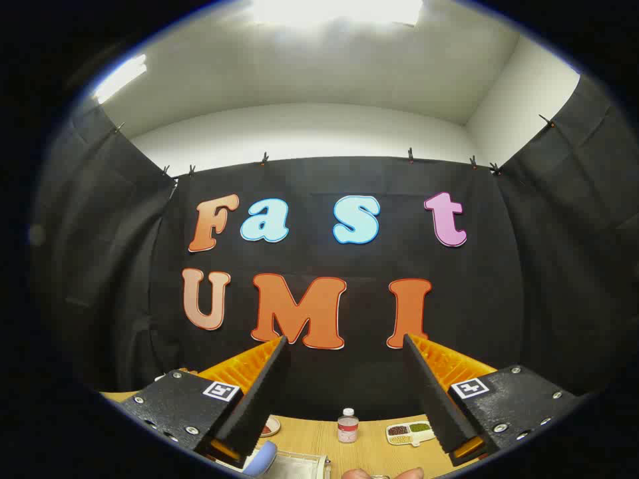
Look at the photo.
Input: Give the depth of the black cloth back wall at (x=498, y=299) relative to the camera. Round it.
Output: 23 inches
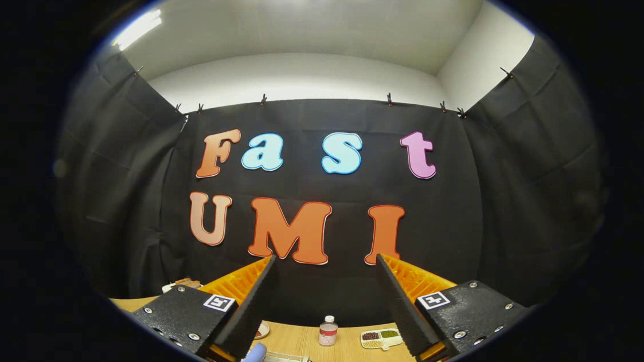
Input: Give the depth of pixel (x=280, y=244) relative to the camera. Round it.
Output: 27 inches
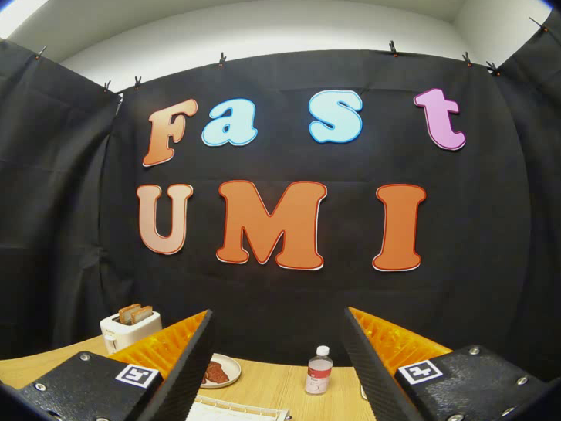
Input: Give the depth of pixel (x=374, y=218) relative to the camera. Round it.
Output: 27 inches
